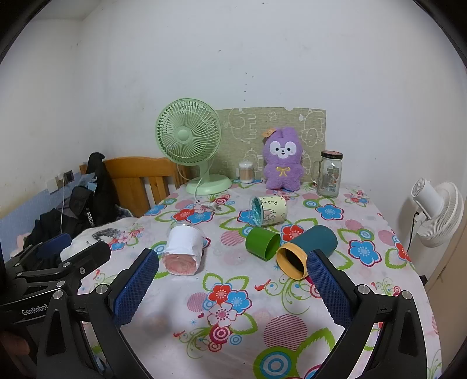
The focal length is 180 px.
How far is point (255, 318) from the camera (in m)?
0.209
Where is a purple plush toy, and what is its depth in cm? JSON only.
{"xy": [282, 149], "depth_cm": 57.2}
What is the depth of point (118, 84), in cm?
68.0
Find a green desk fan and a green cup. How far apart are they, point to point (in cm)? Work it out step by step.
Green desk fan: at (188, 133), depth ≈ 49.3 cm
Green cup: at (263, 242), depth ≈ 30.0 cm
Difference in the image plane ≈ 32.3 cm
Depth difference = 49.3 − 30.0 = 19.3 cm
Total distance = √(difference in the image plane² + depth difference²) = √(32.3² + 19.3²) = 37.6 cm
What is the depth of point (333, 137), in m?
0.569
